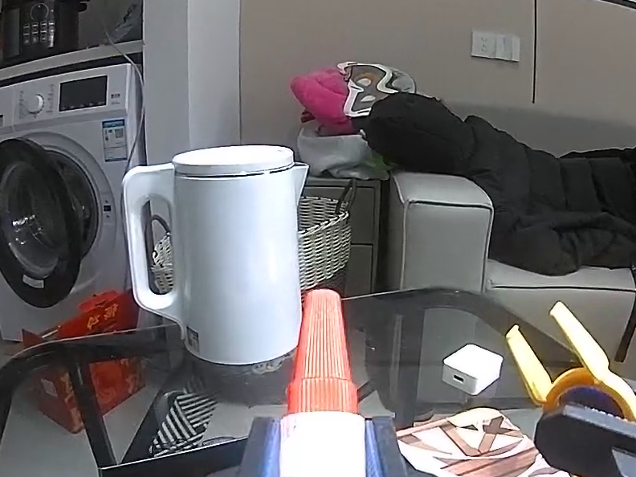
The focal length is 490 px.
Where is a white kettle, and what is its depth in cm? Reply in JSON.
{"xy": [230, 198], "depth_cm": 47.4}
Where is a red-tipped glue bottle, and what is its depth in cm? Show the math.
Position in the image: (324, 430)
Edge pixels: (280, 454), (364, 454)
Size in the image = 364 - 280 = 84 px
Physical size ≈ 2.0 cm
Distance = focal length · physical size / size in the image = 490 · 2.0 / 84 = 11.7 cm
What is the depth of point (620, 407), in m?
0.108
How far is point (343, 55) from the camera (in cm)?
153.9
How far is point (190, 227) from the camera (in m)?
0.497
